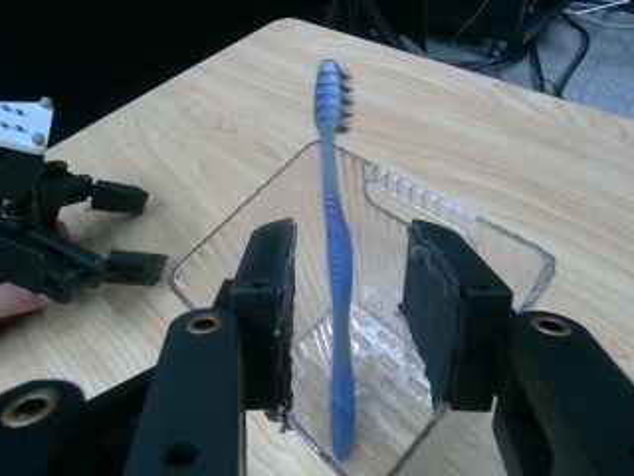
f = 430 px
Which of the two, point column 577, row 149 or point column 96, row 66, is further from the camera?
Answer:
point column 96, row 66
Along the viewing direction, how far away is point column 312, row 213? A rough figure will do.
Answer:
21 centimeters
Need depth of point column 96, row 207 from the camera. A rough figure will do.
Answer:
34 centimeters
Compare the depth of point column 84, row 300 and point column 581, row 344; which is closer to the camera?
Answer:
point column 581, row 344
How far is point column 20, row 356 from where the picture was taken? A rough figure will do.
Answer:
29 centimeters
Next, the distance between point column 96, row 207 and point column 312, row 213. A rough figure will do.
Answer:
22 centimeters
